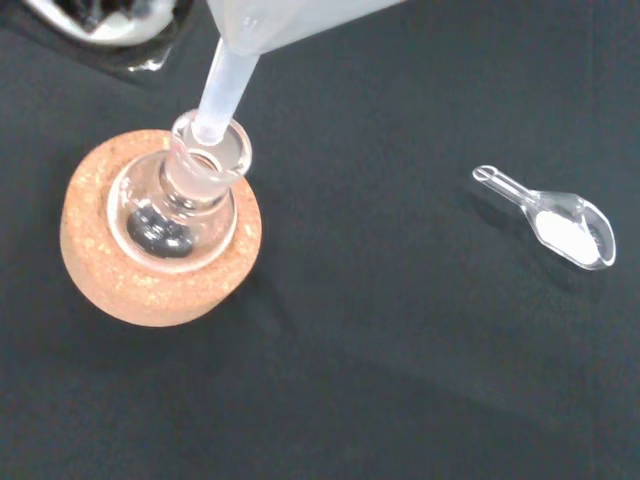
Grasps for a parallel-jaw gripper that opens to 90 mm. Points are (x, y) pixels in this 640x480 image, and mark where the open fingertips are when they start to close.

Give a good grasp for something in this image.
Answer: [[98, 129], [270, 237]]

